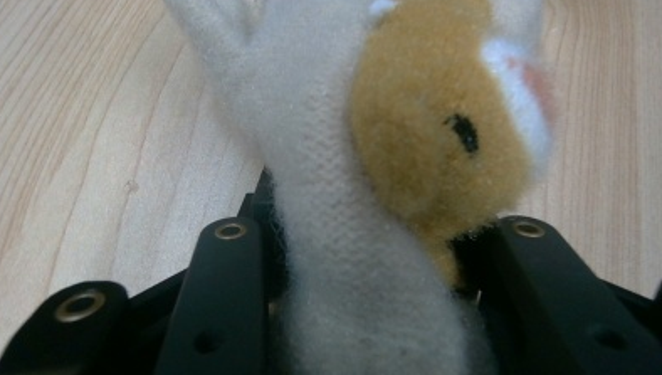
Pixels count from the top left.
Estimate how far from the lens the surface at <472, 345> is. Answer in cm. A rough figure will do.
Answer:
7 cm
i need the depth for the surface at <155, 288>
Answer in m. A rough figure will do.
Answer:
0.07 m
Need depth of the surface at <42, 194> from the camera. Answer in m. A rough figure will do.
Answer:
0.11 m
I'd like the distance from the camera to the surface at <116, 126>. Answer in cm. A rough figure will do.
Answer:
12 cm
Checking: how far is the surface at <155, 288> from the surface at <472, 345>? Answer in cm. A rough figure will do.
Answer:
6 cm
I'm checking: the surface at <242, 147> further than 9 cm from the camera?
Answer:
yes
